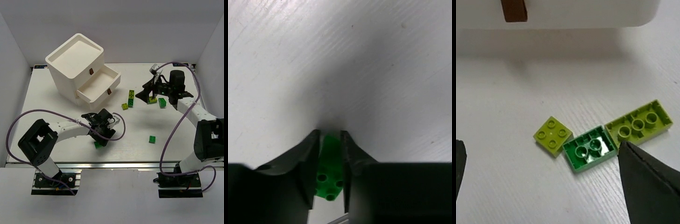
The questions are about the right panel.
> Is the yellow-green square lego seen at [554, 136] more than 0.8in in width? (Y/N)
Y
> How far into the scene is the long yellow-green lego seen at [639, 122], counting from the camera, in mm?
312mm
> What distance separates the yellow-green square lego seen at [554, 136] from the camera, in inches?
12.5in
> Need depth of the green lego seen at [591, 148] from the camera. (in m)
0.306m
